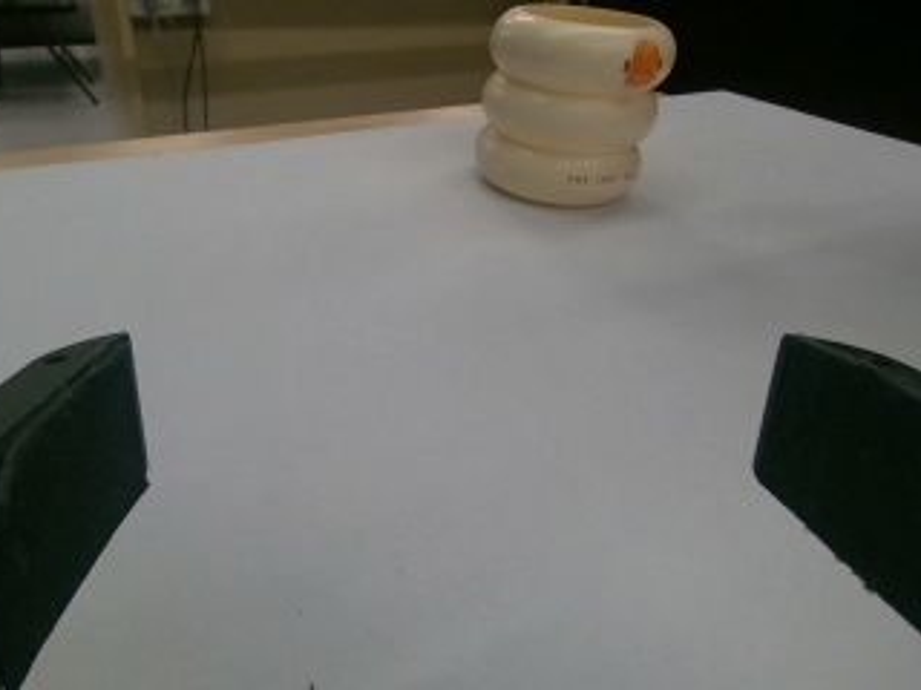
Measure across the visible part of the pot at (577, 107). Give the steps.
Physical span ≈ 9.6 cm
Edges: (485, 94), (653, 117)
Apparent span = √((653 - 485)² + (117 - 94)²) = 170 px
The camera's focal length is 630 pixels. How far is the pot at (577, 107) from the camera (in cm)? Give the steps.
Distance = focal length × physical span / apparent span = 630 × 9.6 / 170 = 35.6 cm
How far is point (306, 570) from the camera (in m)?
0.164
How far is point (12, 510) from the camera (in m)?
0.062
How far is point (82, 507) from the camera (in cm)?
7.5
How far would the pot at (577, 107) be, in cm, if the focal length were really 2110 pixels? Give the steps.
Distance = focal length × physical span / apparent span = 2110 × 9.6 / 170 = 119.2 cm
